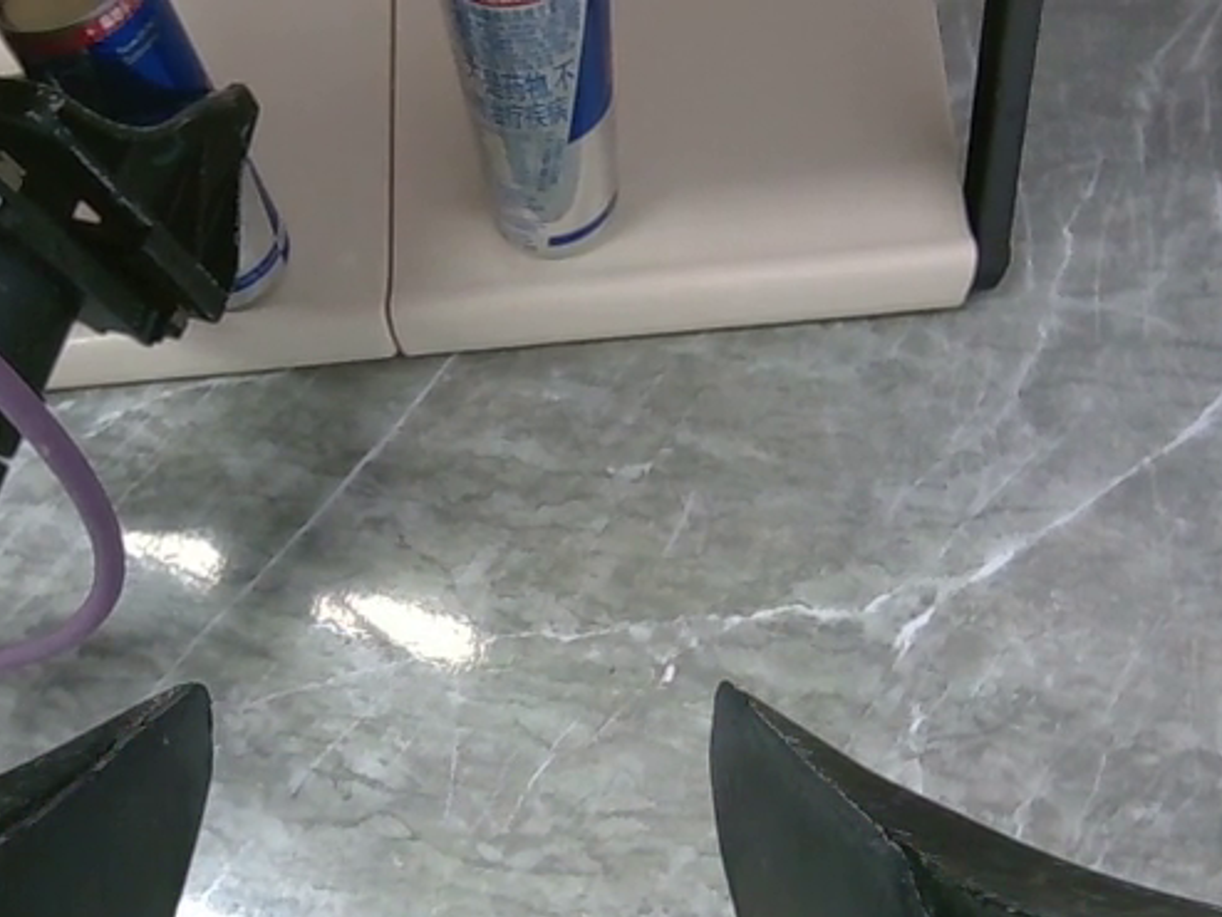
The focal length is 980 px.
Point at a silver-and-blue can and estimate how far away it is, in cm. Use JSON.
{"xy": [534, 55], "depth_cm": 29.4}
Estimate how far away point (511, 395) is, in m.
0.412
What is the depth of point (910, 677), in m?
0.360
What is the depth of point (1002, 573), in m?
0.363
